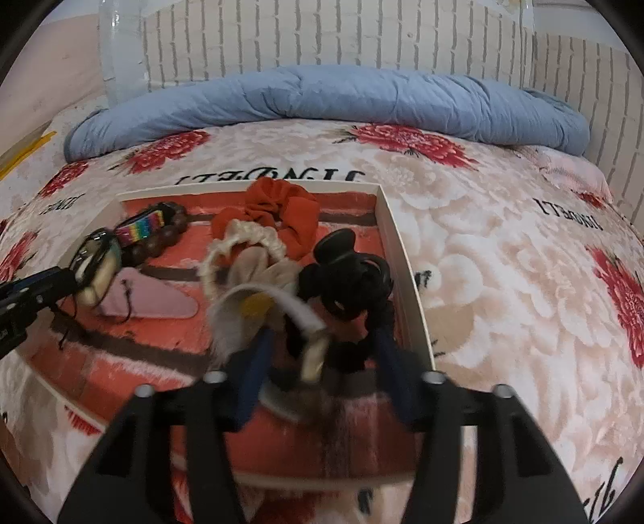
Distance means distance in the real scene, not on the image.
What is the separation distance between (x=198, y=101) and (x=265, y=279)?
2.172 ft

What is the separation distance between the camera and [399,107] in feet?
1.647

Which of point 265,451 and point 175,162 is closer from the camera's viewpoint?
point 265,451

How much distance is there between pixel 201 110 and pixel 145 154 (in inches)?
7.77

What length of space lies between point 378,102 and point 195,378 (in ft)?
2.089

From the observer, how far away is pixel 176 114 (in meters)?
0.513

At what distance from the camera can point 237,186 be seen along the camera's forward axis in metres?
0.237

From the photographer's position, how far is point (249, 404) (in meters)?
0.071

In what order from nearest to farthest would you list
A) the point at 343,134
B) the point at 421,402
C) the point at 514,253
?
the point at 421,402 < the point at 514,253 < the point at 343,134

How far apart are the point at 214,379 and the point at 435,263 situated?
0.192m

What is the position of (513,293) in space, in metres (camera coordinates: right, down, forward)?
(0.167, 0.025, 0.169)

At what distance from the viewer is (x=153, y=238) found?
7.53 inches

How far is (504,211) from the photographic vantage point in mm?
263

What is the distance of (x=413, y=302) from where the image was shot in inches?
5.46

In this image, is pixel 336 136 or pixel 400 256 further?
pixel 336 136

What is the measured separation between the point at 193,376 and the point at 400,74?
0.799 meters

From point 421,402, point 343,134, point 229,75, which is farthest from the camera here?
point 229,75

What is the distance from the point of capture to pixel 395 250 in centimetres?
18.1

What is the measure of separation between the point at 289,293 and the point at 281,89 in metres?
0.597

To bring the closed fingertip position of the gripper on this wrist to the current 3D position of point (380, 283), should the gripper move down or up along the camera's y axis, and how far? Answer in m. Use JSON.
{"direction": "up", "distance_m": 0.027}

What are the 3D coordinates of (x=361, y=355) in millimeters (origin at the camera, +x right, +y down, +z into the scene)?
(21, 50, 129)

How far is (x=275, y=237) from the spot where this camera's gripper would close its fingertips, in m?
0.072

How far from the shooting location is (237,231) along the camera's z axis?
0.504 ft

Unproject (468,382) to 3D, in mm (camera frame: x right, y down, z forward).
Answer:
(94, 76, 126)

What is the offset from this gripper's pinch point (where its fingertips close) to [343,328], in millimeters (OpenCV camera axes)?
(12, 4, 26)

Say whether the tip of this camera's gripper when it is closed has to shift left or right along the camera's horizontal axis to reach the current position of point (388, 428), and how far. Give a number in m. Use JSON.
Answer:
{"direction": "right", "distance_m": 0.035}
